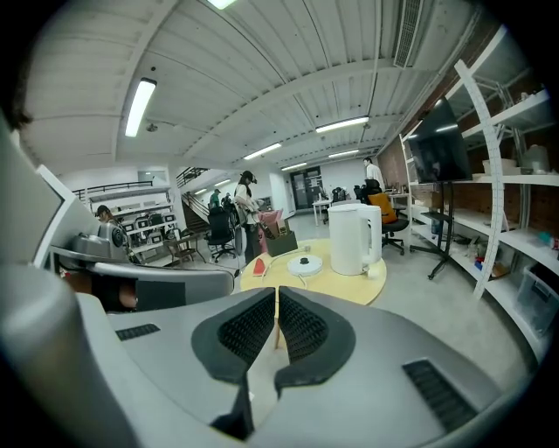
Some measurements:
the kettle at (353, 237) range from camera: 14.6 inches
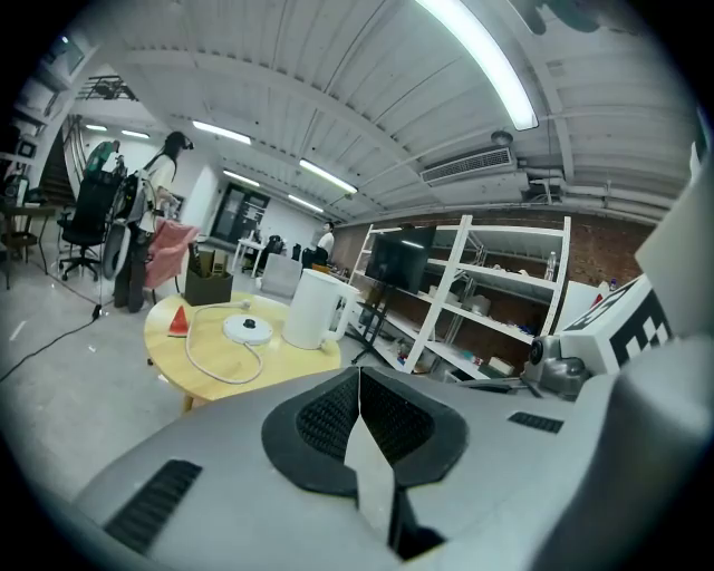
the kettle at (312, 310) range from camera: 18.6 inches
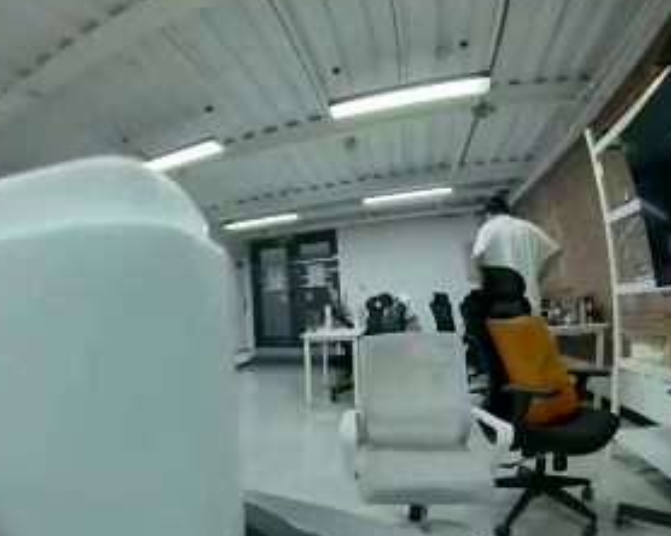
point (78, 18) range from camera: 67.4 inches
